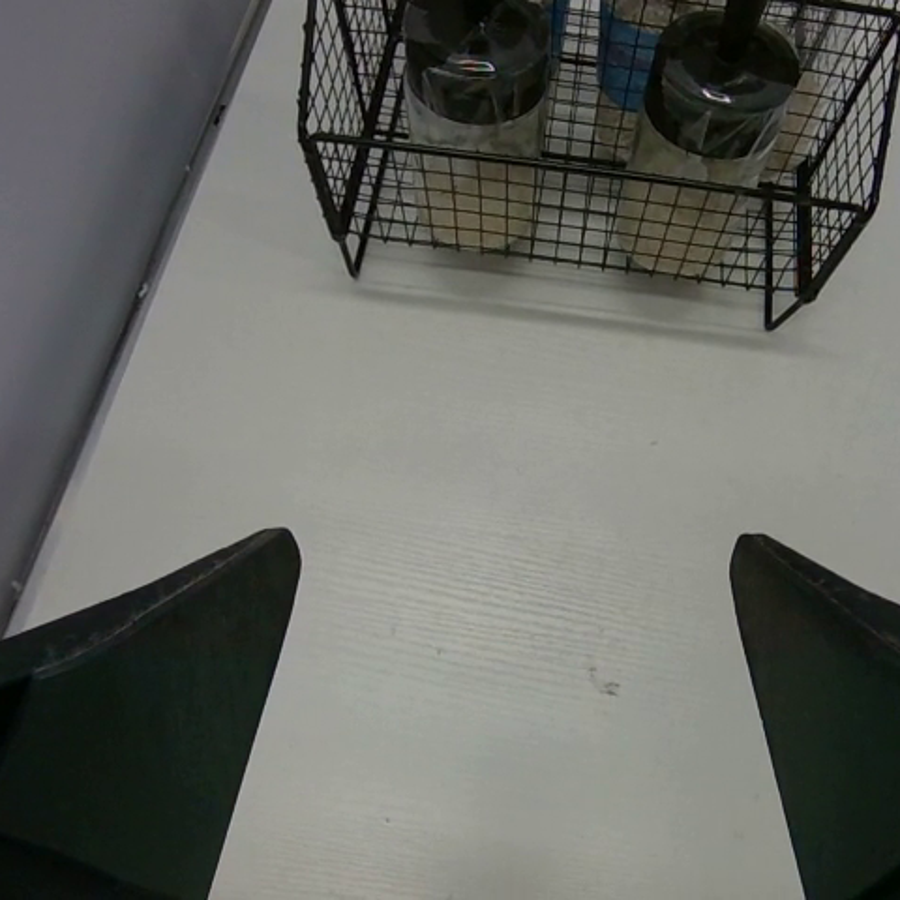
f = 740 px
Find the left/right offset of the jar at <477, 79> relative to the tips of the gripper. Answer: left by 21mm
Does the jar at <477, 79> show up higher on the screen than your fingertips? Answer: yes
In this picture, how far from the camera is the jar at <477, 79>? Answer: 288mm
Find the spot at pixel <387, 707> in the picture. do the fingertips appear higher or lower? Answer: higher
